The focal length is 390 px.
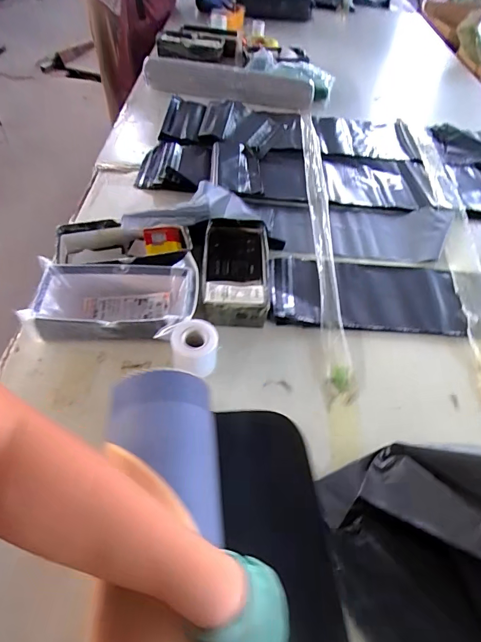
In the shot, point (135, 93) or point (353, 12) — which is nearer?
point (135, 93)

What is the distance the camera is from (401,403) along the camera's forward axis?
59.0cm

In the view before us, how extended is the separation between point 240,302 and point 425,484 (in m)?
0.353

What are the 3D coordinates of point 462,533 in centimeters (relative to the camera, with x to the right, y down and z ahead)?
(25.6, 24.4, 45.0)

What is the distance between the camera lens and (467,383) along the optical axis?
0.615m

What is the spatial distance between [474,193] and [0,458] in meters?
1.109

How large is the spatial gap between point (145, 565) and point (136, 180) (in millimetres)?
744

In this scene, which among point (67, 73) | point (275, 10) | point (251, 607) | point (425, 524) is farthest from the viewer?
point (67, 73)

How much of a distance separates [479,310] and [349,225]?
0.312 m

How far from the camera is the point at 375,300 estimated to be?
2.339ft

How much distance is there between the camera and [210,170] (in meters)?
0.903

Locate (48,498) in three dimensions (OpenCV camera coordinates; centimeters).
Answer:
(-14.1, 13.0, 28.7)

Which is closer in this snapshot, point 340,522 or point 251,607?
point 251,607

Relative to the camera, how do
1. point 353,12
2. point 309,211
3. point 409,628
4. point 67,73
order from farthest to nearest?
point 67,73, point 353,12, point 309,211, point 409,628

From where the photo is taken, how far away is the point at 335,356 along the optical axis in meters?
0.628

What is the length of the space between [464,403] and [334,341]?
214 millimetres

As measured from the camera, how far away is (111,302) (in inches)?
25.39

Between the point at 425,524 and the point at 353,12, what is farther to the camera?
the point at 353,12

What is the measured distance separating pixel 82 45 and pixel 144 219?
134.3 cm

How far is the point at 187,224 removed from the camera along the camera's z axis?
679 mm

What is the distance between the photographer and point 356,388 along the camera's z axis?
1.969 feet

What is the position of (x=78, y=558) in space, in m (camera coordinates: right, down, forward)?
(-0.121, 0.177, 0.291)

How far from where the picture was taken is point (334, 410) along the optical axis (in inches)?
22.54
